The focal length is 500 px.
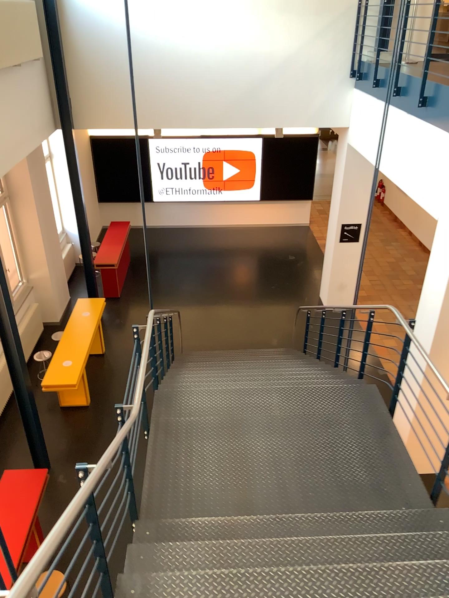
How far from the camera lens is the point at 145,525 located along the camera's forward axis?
3240 mm

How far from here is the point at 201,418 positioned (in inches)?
175

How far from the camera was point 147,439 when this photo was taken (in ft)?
13.7

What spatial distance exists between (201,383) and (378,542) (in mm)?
2288

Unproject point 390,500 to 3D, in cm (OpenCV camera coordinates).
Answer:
(121, 151, 361)

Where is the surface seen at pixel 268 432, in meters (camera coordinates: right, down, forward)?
(0.39, 1.20, 4.28)

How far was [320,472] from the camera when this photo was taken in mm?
3887

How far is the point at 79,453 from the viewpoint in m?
2.40

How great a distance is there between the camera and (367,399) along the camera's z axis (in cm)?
464

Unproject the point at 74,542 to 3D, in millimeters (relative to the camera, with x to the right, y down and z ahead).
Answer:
(-613, 1029, 2047)

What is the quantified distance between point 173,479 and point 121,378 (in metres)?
0.89

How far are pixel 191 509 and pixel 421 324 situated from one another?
84.7 inches

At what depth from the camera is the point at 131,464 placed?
11.0ft

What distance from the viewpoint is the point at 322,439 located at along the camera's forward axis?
4.21 meters

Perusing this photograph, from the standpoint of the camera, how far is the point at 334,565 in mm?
2770

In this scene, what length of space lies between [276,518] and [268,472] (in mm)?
565
